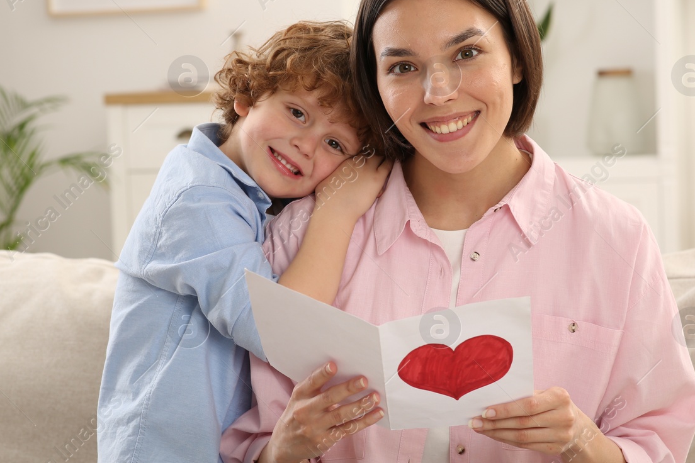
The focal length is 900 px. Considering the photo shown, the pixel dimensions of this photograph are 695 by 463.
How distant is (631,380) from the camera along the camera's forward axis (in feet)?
3.99

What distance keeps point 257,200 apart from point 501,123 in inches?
14.7

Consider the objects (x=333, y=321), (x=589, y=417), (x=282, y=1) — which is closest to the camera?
(x=333, y=321)

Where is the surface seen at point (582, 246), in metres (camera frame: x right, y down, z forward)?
(0.32, 0.02, 1.25)

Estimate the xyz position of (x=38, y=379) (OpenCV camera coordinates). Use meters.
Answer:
(-0.53, 0.25, 1.53)

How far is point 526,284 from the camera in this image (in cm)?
125

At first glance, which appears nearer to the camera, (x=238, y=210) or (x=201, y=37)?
(x=238, y=210)

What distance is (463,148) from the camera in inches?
47.7

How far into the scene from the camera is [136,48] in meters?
3.91

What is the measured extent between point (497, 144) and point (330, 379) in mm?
479

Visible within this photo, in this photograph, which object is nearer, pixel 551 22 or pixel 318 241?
pixel 318 241

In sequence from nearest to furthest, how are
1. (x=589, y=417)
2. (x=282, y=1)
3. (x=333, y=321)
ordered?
1. (x=333, y=321)
2. (x=589, y=417)
3. (x=282, y=1)

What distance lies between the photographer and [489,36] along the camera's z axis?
1.20m

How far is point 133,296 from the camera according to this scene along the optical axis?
4.21 ft

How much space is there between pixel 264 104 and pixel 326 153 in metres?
0.12

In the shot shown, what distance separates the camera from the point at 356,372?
3.37ft

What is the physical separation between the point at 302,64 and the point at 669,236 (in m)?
2.70

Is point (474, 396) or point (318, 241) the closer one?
point (474, 396)

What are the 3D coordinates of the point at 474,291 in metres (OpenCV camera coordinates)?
(0.17, 0.08, 1.26)

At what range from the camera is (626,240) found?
4.07 feet

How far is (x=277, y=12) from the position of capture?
150 inches

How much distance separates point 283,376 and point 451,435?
0.24m

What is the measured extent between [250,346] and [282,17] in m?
2.86
